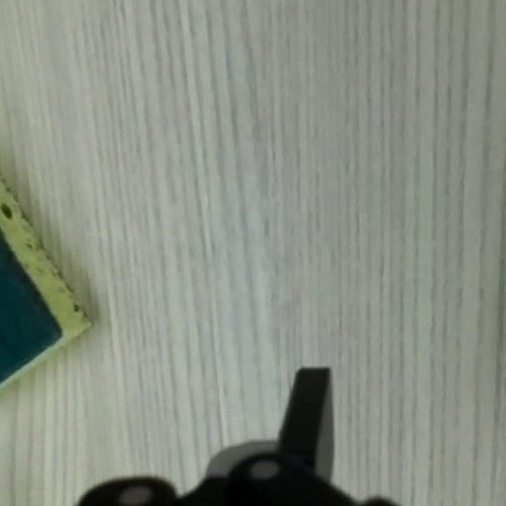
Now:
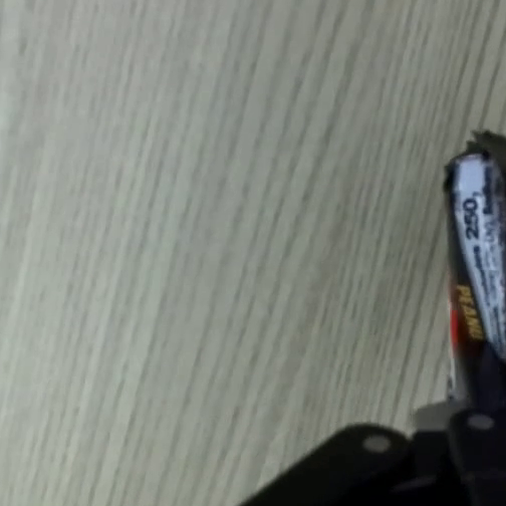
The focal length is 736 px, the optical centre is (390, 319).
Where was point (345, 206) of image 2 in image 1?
out of view
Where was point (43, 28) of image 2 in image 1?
[279, 207]
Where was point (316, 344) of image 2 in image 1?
out of view
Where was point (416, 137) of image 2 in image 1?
out of view
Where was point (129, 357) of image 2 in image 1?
[413, 468]
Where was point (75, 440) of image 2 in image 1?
out of view
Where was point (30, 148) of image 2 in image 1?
[291, 308]
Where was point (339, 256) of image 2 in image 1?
out of view
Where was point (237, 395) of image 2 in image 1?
out of view
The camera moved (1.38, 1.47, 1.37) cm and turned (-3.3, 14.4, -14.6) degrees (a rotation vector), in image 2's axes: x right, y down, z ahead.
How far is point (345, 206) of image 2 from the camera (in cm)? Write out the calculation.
Same point in image 1: out of view, so can't triangulate
Depth ≈ 18.7 cm
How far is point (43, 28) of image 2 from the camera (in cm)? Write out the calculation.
Same point in image 1: (279, 207)
Lens distortion: small
Corrected for the turn = (279, 207) rotated by (3.3, -14.4, 14.6) degrees = (119, 103)
Parallax in x = 119 - 43 = 76 px
Pixels from centre = 119 - 390 = -271 px
Depth = (focal length · move right - pixels from centre · move ahead) / parallax = (736 · 1.38 - (-271) · 1.37) / 76 = (1015.68 - (-371.27)) / 76 = 1386.95 / 76 = 18.2 cm
